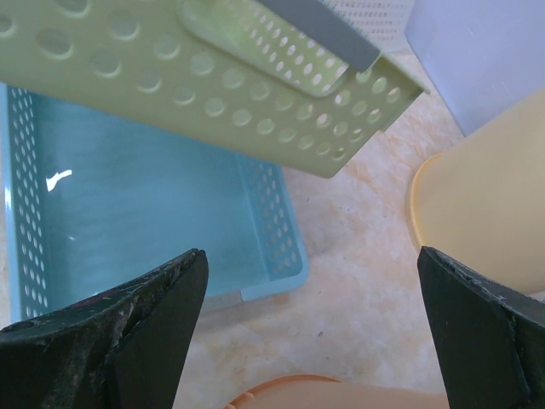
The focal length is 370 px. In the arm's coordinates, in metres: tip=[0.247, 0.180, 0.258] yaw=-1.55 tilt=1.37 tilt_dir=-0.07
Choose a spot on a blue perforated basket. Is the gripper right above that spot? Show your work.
Blue perforated basket: pixel (127, 193)
Spot straight below the gripper: (203, 338)
Gap right in the image ≈ -0.094 m
Gap up in the image ≈ 0.132 m
Image right, in the arm's axes = (cos(yaw), sin(yaw)) = (cos(-1.55), sin(-1.55)) = (0.021, -1.000)
Image up, in the arm's axes = (-sin(yaw), cos(yaw)) = (1.000, 0.021)
Move = gap right * image right + gap up * image up = -0.094 * (0.021, -1.000) + 0.132 * (1.000, 0.021) = (0.130, 0.097) m
New position = tip + move = (0.247, 0.180) + (0.130, 0.097) = (0.377, 0.277) m
Length of the move = sqrt(0.130^2 + 0.097^2) = 0.162 m
Lined up (within 0.02 m)? 0.162 >= 0.02, so no
